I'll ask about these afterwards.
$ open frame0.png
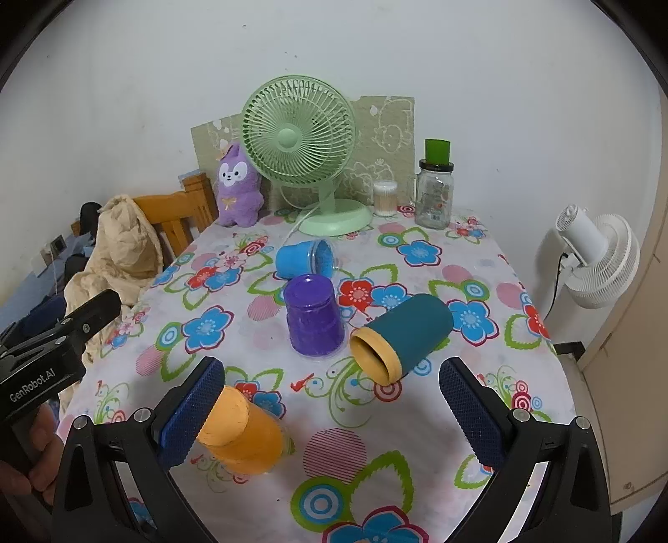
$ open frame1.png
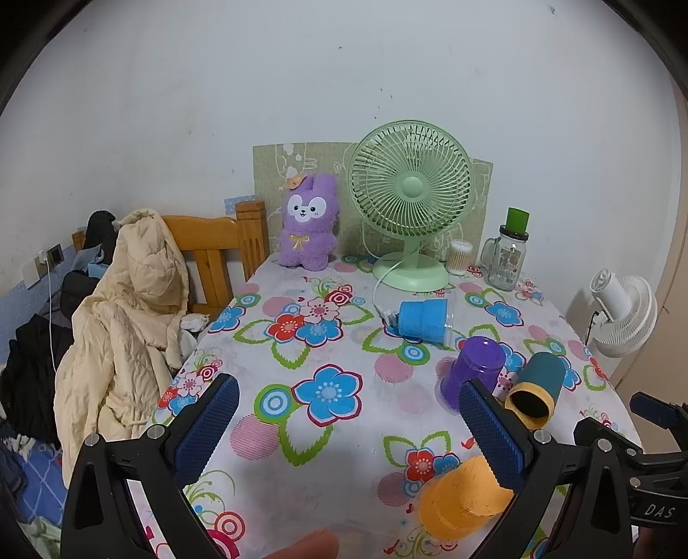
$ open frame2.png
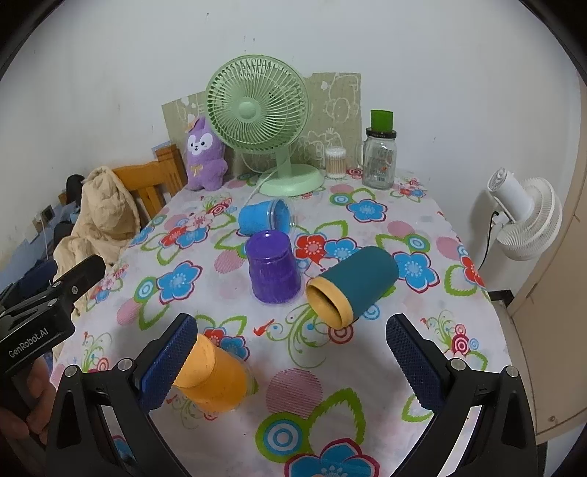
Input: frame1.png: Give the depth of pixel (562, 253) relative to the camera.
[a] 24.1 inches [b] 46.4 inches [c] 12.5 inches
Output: a
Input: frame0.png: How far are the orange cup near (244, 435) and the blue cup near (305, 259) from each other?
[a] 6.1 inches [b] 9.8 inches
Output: b
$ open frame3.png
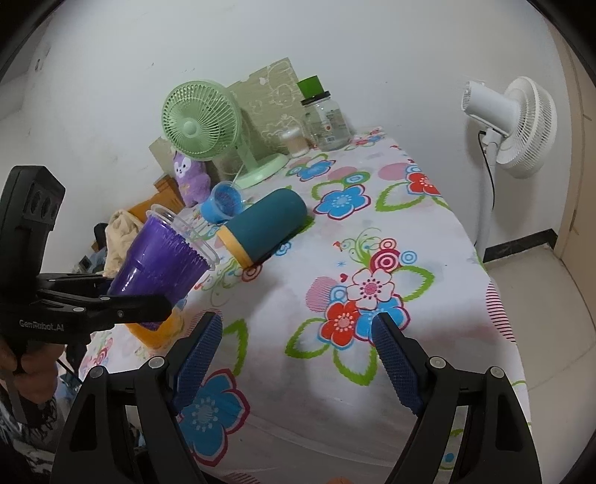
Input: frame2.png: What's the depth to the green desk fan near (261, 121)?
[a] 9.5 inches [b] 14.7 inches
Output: b
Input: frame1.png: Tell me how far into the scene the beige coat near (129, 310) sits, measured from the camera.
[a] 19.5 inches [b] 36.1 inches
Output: a
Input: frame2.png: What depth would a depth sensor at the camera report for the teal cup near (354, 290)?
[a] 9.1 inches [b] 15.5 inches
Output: a
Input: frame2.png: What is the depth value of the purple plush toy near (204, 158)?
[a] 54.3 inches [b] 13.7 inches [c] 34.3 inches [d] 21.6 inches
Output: d
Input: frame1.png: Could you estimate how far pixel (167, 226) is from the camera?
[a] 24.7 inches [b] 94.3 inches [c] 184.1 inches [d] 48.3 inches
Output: a
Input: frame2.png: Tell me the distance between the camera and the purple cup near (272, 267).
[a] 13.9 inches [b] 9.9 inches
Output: b
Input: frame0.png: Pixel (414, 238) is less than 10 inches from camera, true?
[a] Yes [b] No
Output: b
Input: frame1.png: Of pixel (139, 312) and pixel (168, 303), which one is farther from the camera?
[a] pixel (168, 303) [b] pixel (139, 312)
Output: a
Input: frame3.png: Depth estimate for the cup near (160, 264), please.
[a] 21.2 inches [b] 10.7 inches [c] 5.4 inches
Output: c
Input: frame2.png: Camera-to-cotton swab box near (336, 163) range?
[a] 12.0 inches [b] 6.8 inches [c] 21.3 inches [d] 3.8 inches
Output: c
